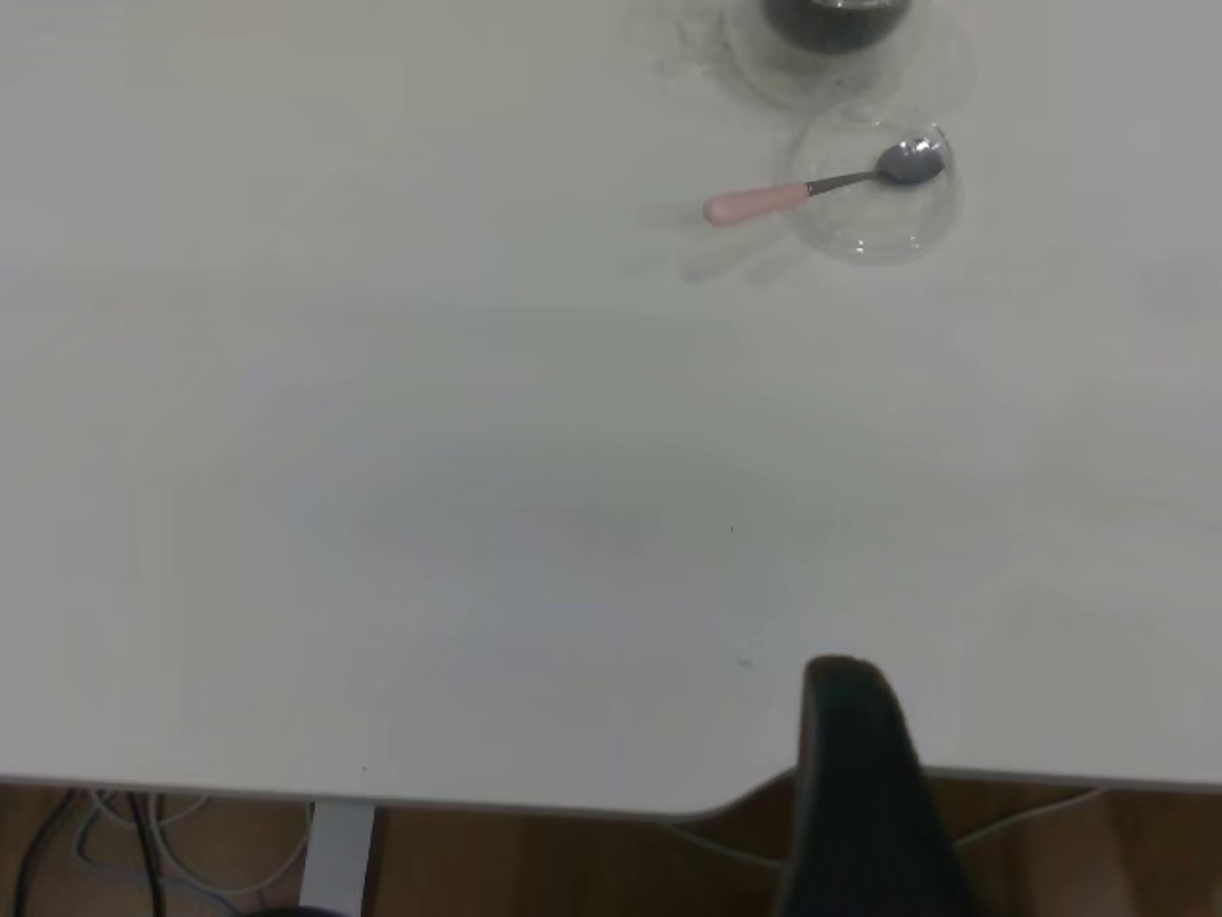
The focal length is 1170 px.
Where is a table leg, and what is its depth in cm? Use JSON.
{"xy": [335, 858], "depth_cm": 121.4}
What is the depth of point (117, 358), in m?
0.511
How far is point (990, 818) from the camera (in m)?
1.292
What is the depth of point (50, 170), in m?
0.549
